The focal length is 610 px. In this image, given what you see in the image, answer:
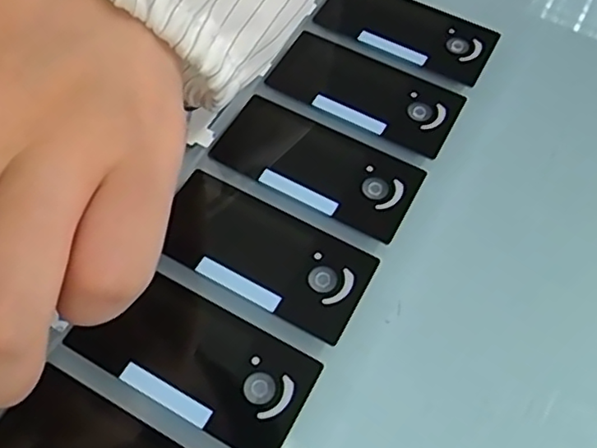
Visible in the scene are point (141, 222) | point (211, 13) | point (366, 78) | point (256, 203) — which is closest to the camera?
point (141, 222)

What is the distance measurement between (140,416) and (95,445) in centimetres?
1.1

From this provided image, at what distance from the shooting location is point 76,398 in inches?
5.81

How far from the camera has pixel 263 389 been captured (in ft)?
0.49

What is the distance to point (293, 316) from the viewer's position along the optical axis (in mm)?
159

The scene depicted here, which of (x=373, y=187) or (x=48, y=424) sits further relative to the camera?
(x=373, y=187)

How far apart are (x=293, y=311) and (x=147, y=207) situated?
0.168 ft

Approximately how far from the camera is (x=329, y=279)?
0.534 feet

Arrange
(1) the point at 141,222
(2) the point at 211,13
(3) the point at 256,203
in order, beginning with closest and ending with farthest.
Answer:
(1) the point at 141,222, (2) the point at 211,13, (3) the point at 256,203

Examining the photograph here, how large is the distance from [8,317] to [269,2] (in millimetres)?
102

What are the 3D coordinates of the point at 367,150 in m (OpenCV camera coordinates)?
(0.021, -0.022, 0.183)

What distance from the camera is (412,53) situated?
20.0cm

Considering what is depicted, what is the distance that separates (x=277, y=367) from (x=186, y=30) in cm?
8.6

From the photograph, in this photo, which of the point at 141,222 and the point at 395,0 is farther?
the point at 395,0

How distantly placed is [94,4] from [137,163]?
1.58 inches

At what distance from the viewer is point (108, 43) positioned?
134mm

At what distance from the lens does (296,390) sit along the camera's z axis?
14.9 centimetres

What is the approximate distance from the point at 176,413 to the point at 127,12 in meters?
0.10

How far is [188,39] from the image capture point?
14.8 centimetres

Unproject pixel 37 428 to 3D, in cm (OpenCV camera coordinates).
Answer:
(-6.1, 4.7, 14.4)

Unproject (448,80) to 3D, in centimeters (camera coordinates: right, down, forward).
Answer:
(4.8, -4.6, 19.5)

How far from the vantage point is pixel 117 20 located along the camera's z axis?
0.14 m
